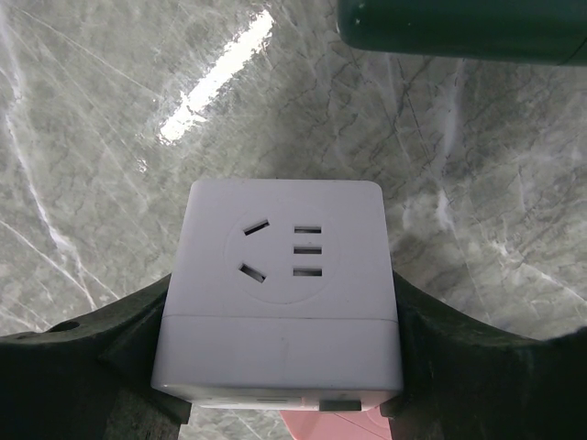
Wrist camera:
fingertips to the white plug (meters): 0.06
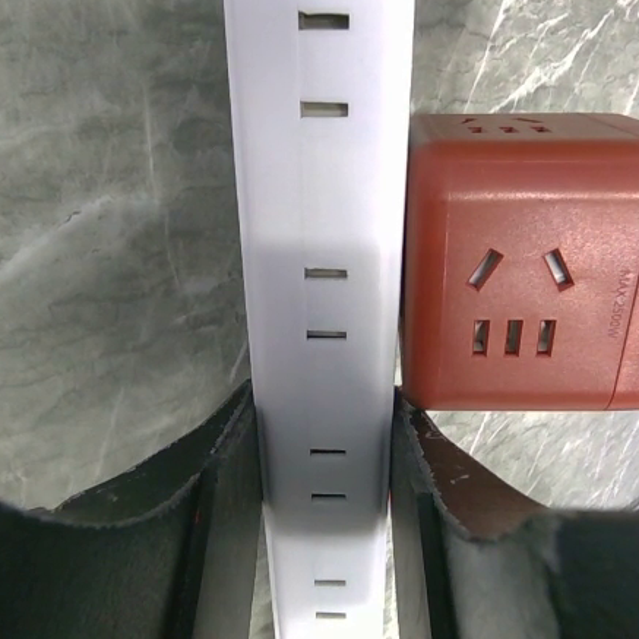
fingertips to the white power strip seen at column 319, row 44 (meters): 0.09
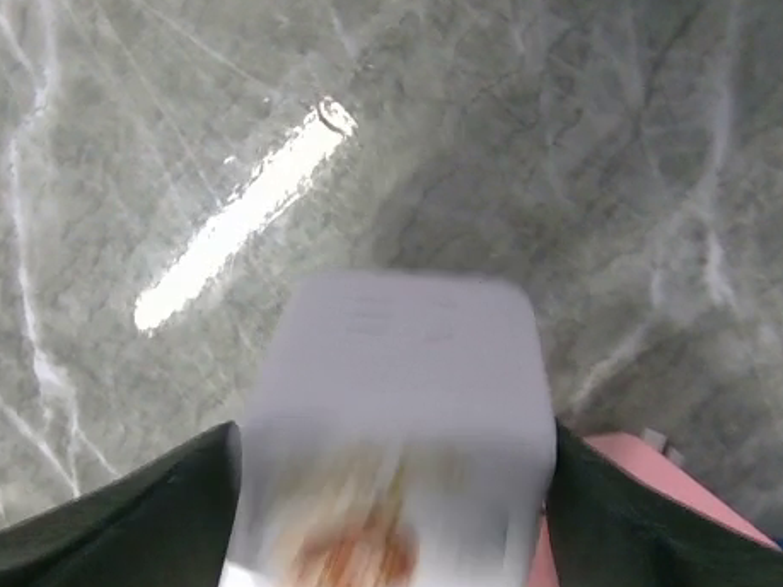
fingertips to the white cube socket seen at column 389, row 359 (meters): 0.02
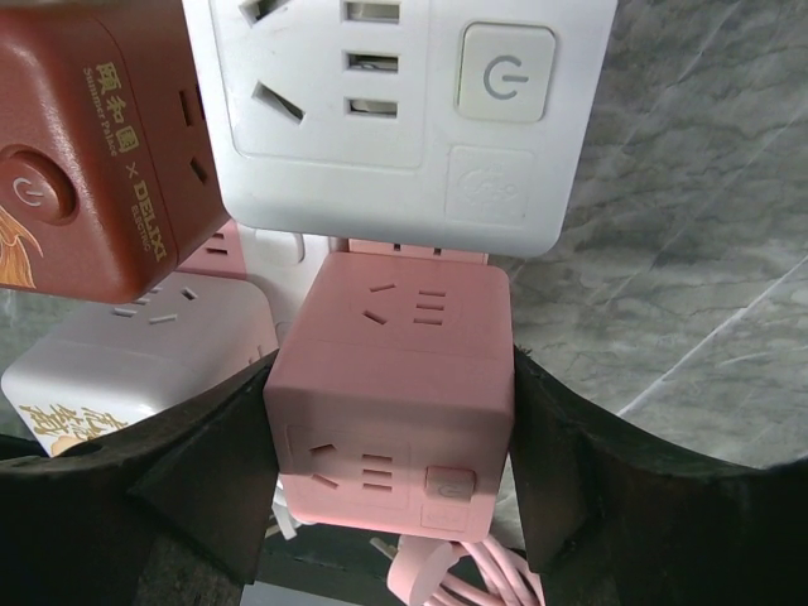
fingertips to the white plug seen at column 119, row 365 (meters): 0.08
